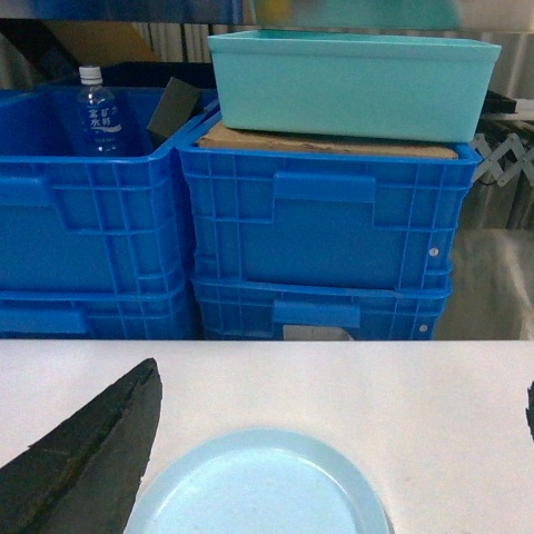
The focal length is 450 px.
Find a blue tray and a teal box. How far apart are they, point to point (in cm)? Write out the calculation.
Blue tray: pixel (258, 490), depth ≈ 35.4 cm
Teal box: pixel (353, 83), depth ≈ 48.4 cm
Offset in the image plane ≈ 39.2 cm
Depth offset = 48.4 - 35.4 = 13.0 cm
Total distance = √(offset in the image plane² + depth offset²) = √(39.2² + 13.0²) = 41.3 cm
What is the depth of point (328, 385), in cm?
46.3
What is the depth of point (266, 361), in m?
0.49
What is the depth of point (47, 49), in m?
1.15
